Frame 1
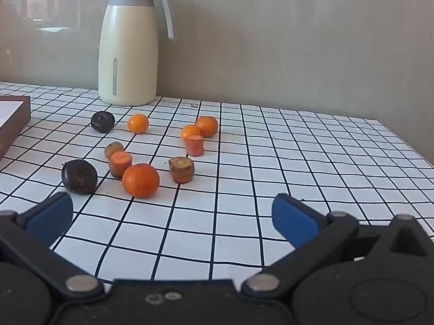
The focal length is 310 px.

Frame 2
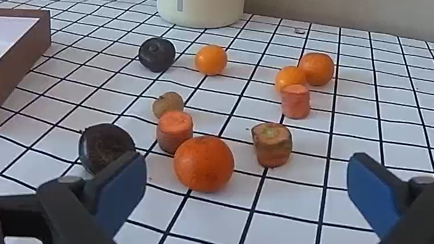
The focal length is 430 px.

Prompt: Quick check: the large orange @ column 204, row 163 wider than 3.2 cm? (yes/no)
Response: Yes

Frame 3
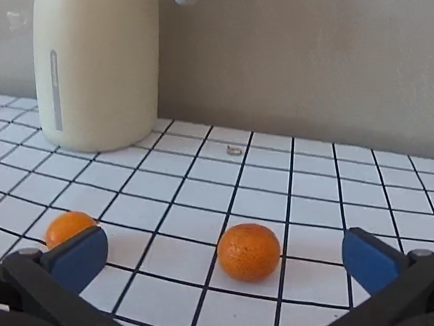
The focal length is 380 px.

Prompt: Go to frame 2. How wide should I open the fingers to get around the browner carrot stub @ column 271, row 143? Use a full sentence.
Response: The breadth of the browner carrot stub @ column 271, row 143 is about 3.0 cm.

